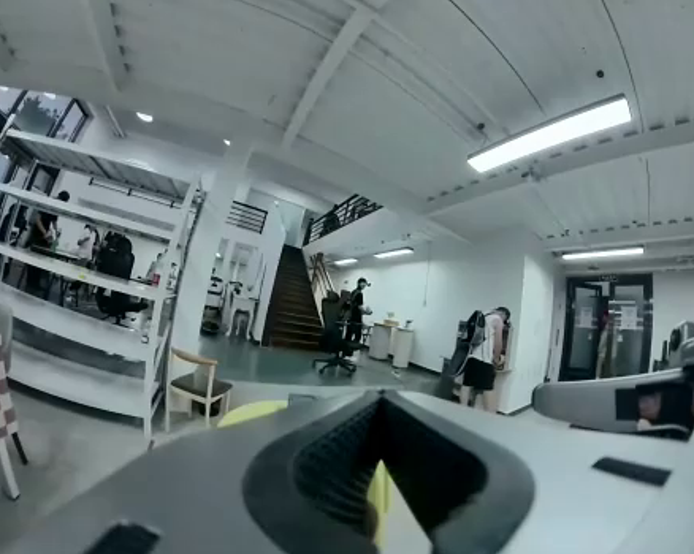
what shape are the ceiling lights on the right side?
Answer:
they're long, thin rectangles.
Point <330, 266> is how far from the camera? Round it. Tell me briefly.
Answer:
About 5.1 m from the camera.
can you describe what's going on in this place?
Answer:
it's a bright, white-walled indoor workspace with a high ceiling, seen through a wide-angle lens. a few people are standing around, with metal shelving on the left, stairs in the back and a dark-framed glass door on the right. part of a gripper fills the bottom of the view.
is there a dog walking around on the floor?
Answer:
no, no dog in view
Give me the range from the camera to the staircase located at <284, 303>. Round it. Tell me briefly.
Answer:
4.2 m from the camera.
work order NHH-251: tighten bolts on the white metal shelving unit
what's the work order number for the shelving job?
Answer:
NHH-251
